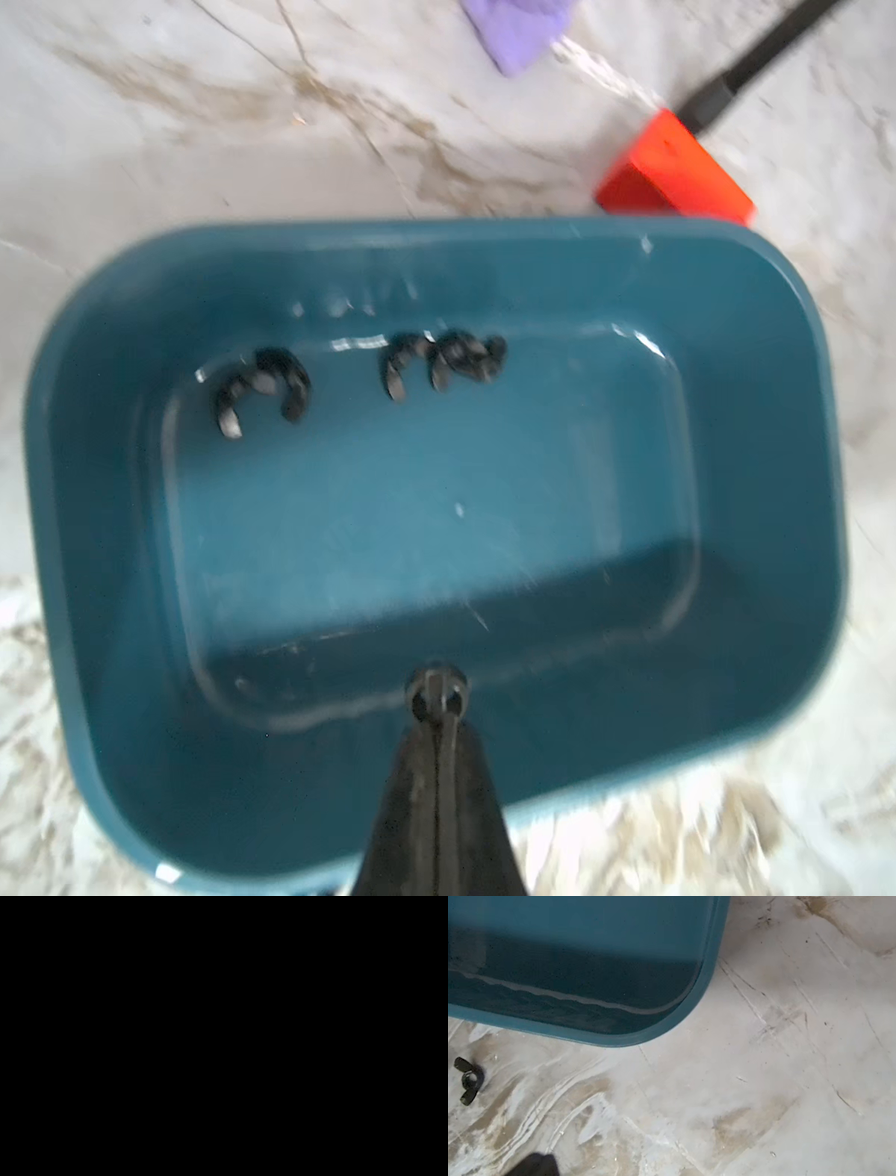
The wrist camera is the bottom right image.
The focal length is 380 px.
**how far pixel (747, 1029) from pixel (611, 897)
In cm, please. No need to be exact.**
12 cm

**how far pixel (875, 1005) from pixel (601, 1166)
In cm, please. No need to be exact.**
19 cm

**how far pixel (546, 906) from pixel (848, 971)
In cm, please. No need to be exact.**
20 cm

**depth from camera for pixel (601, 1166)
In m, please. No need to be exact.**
0.26 m

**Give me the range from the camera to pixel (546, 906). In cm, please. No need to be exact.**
26 cm

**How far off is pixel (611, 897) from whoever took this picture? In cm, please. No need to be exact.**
25 cm

